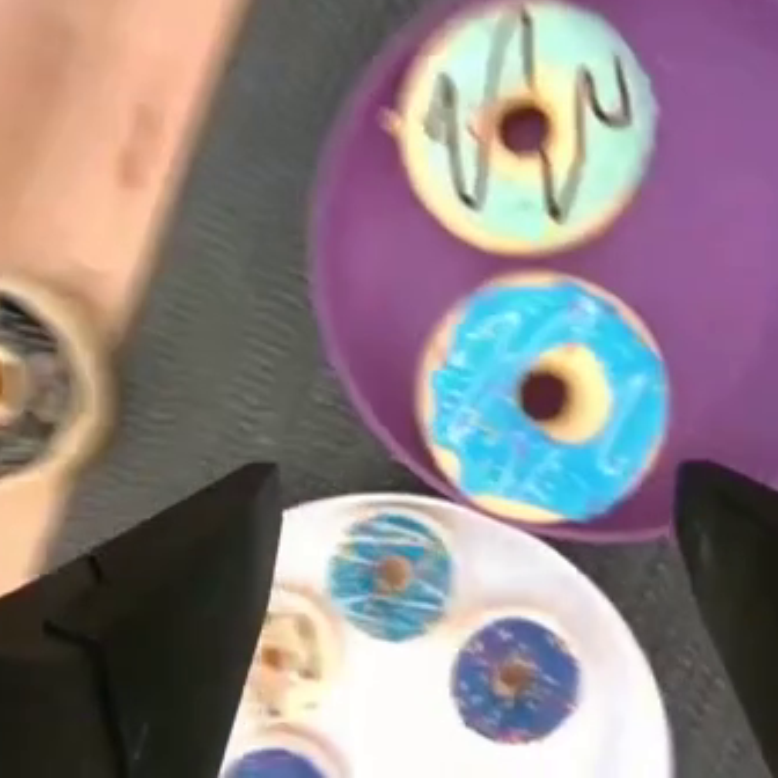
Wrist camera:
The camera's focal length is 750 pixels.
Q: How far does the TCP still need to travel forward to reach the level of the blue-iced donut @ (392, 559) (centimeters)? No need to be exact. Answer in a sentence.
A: The gripper's remaining advance to be level with the blue-iced donut @ (392, 559) is 13 cm.
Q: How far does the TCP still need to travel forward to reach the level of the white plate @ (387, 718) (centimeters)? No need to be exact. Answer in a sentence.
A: The gripper's remaining advance to be level with the white plate @ (387, 718) is 13 cm.
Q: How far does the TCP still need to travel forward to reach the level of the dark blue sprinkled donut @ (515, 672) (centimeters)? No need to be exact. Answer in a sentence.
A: The gripper's remaining advance to be level with the dark blue sprinkled donut @ (515, 672) is 12 cm.
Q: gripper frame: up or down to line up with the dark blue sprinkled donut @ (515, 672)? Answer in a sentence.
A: In gripper coordinates, the vertical direction toward the dark blue sprinkled donut @ (515, 672) is down.
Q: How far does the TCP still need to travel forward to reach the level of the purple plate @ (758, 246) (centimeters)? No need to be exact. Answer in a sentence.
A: The gripper's remaining advance to be level with the purple plate @ (758, 246) is 16 cm.
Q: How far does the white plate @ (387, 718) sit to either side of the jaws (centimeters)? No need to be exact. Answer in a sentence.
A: Lining my fingers up with the white plate @ (387, 718) takes a sideways move of 2 cm to the left.
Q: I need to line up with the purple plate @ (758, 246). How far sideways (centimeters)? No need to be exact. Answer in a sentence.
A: Laterally, the purple plate @ (758, 246) lies away from the gripper tips by 11 cm to the right.
